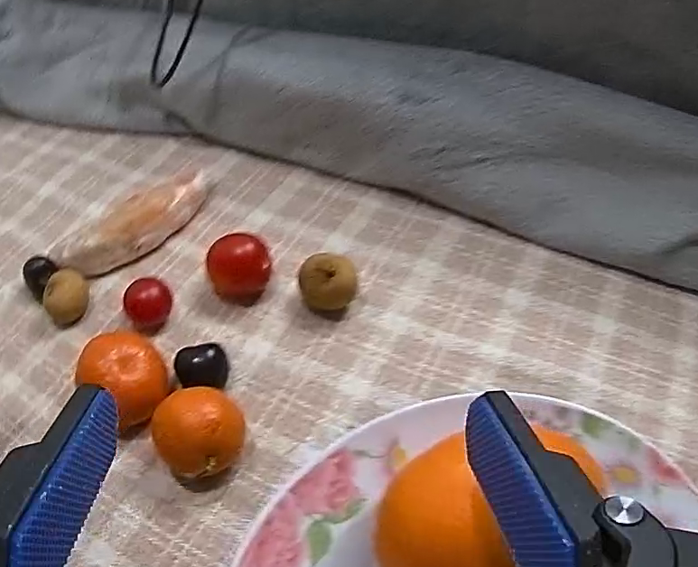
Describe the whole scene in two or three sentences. Several small round fruit-like items in orange, red, olive and black lie on a checked cloth, along with a long pale item. A floral plate holding a big orange item is at the lower right, and grey fabric runs across the back. Two gripper fingers reach in from the bottom of the view.
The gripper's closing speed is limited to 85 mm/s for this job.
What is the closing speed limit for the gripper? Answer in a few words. 85 mm/s
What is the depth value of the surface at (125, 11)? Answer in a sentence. Looking through the camera, the surface at (125, 11) is about 0.360 m away.
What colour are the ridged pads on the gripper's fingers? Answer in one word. Blue
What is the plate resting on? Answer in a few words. A checked cloth
